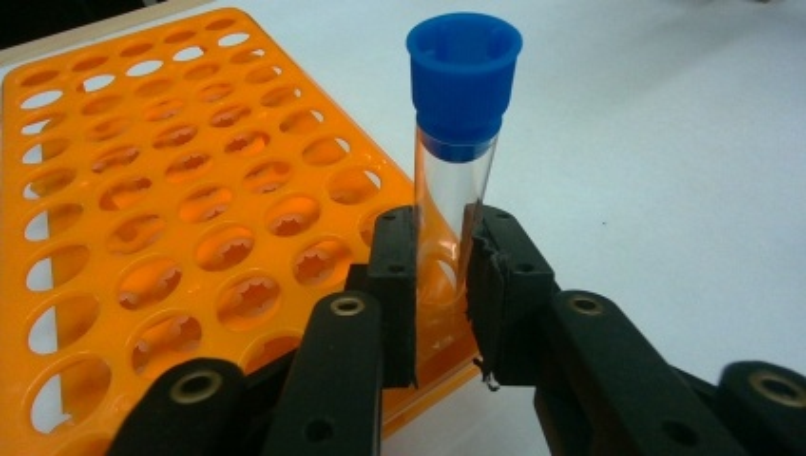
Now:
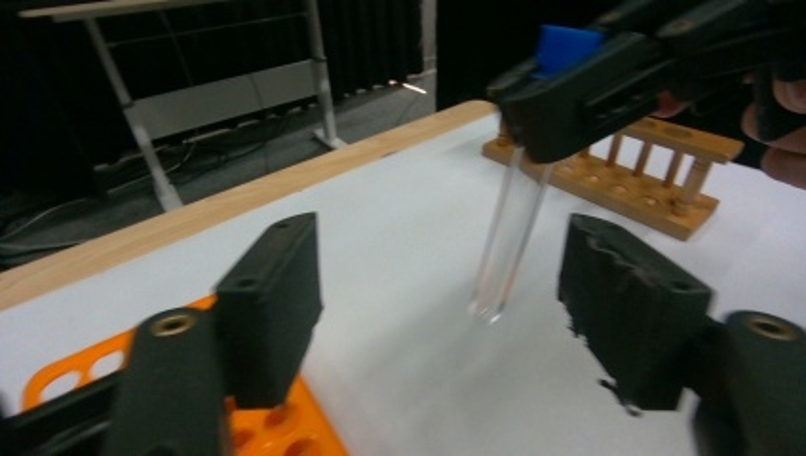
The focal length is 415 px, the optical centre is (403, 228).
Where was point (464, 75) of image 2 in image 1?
out of view
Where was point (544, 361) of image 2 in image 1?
[582, 101]
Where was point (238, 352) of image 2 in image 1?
on the gripper
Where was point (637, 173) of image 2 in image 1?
out of view
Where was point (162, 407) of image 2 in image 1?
on the gripper
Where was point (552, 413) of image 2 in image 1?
[587, 141]
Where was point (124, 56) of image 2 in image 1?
out of view
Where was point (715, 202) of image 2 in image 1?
out of view
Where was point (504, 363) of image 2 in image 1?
[536, 103]
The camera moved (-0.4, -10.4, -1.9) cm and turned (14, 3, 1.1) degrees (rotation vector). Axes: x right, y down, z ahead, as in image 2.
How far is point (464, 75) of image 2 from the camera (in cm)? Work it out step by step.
In image 1: out of view, so can't triangulate
Estimated depth ≈ 147.8 cm
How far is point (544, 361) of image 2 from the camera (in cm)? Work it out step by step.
In image 1: (582, 101)
Lens distortion: small
Without the rotation = (582, 101) rotated by (-14, -3, -1.1) degrees = (548, 205)
Disparity in y = 205 - 361 = -156 px
Pixels from centre = 205 - 228 = -23 px
Depth = (focal length · move down - pixels from centre · move ahead) / disparity = (415 · (-10.4) - (-23) · (-1.9)) / (-156) = (-4316 - 43.7) / (-156) = -4359.7 / (-156) = 27.9 cm
